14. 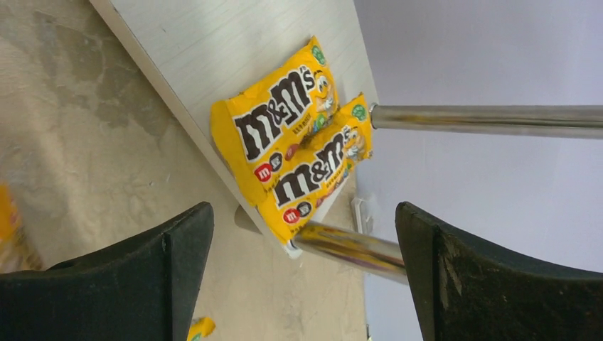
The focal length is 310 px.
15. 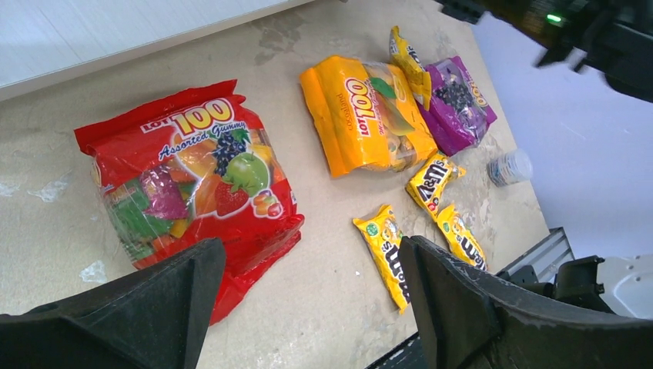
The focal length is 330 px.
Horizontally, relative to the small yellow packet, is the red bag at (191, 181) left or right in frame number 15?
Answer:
left
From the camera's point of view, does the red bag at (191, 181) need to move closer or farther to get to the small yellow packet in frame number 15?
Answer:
farther
